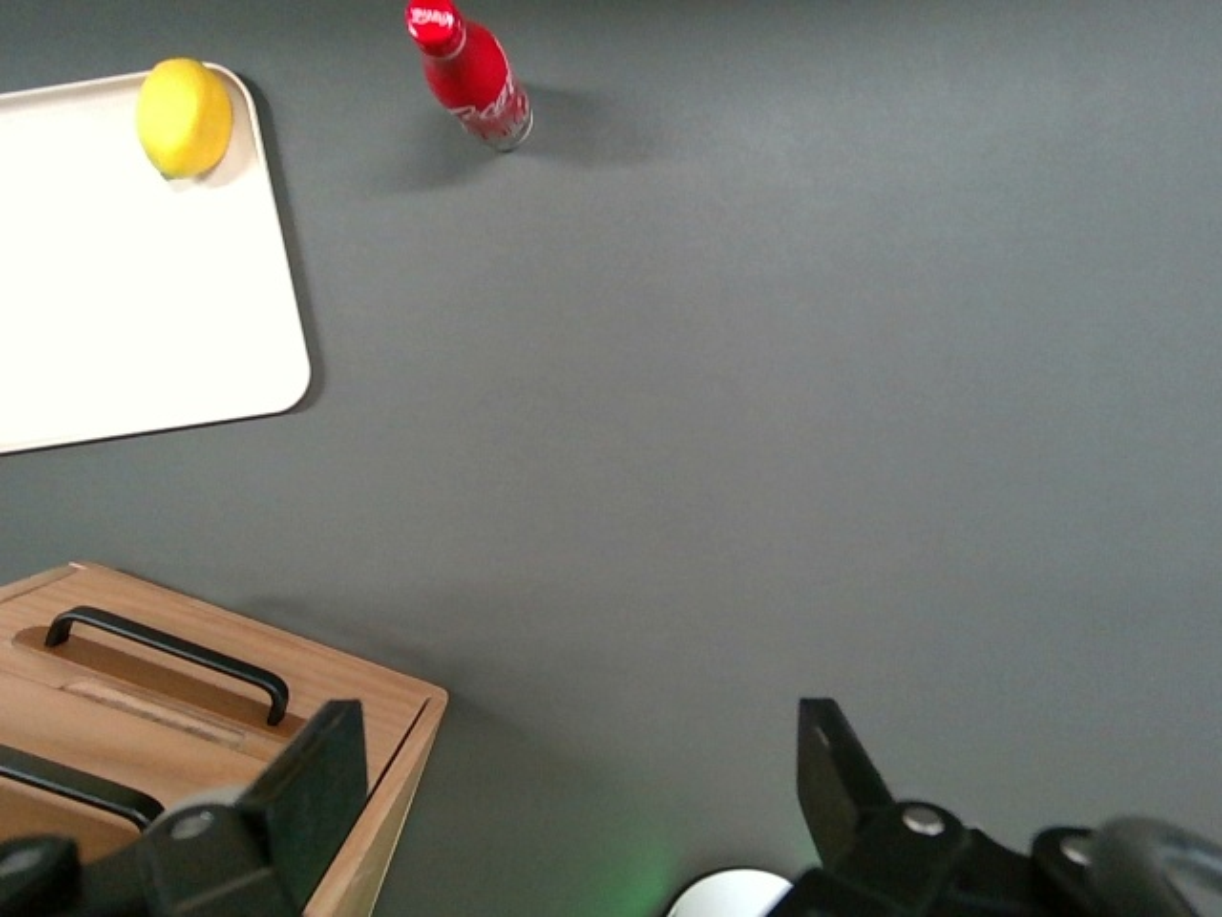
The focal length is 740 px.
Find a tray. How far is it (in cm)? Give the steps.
Position in the image: (149, 316)
Edge pixels: (107, 79), (158, 429)
Apparent size = sqrt((158 - 107)^2 + (429 - 79)^2) = 354 px
True size: about 26.7 cm
Depth = focal length * true size / apparent size = 740 * 26.7 / 354 = 55.8 cm
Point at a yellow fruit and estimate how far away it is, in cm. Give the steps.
Position in the image: (184, 115)
Edge pixels: (184, 58), (184, 176)
Apparent size = 176 - 58 = 118 px
True size: about 8.0 cm
Depth = focal length * true size / apparent size = 740 * 8.0 / 118 = 50.2 cm
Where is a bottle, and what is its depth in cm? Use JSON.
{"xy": [464, 62], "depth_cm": 41.4}
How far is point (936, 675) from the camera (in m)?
0.627
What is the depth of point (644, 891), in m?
0.662
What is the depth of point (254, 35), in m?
0.548
